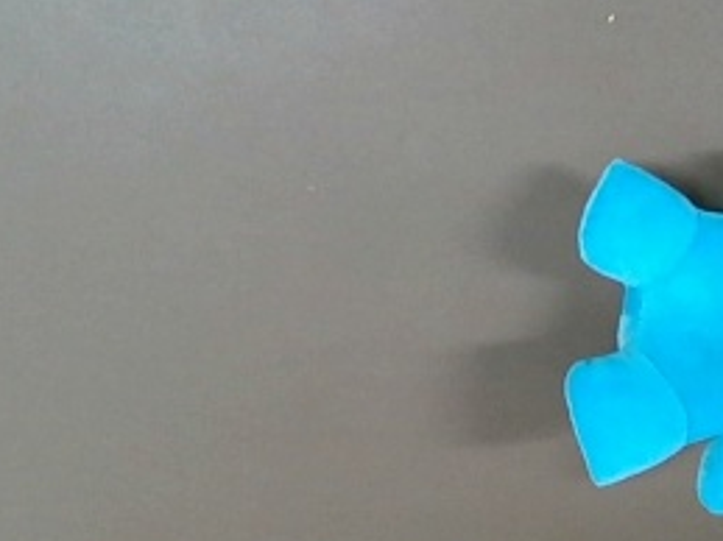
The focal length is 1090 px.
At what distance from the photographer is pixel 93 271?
576 mm

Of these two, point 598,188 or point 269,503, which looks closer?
point 598,188

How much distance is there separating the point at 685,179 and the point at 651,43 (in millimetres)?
74

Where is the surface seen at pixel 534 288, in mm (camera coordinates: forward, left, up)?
(546, -89, -9)

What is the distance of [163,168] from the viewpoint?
1.837 ft

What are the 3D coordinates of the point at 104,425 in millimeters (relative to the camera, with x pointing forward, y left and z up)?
(593, 135, -82)

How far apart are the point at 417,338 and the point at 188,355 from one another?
0.395 feet

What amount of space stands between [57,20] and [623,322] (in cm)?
32.0

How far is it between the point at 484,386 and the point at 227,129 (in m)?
0.18

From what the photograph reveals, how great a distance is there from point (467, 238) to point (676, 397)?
130 mm

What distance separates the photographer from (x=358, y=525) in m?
0.59

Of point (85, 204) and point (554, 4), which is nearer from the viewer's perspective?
point (554, 4)

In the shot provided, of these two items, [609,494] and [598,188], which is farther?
[609,494]

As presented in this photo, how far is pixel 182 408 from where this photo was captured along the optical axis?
1.922 feet

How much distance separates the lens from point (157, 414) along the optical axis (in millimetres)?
588

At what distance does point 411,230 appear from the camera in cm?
54.9

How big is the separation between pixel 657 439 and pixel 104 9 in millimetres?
340

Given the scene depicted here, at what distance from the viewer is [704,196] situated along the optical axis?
0.55 meters

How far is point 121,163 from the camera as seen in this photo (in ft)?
1.84

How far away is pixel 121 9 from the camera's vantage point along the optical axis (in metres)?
0.55

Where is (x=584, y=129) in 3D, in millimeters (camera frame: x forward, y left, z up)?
(524, -110, 70)
